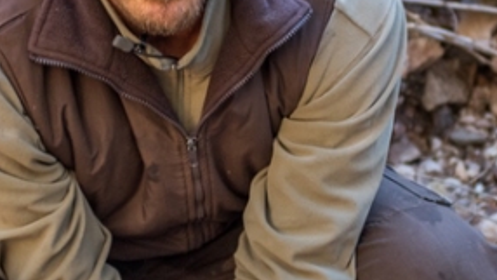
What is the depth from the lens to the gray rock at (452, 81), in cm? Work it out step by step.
Edges: (423, 84), (472, 84)
Real size across the view ≈ 18.9 cm
Apparent size = 472 − 423 = 49 px
Focal length ≈ 1470 px
Distance = focal length × real size / apparent size = 1470 × 18.9 / 49 = 567.0 cm
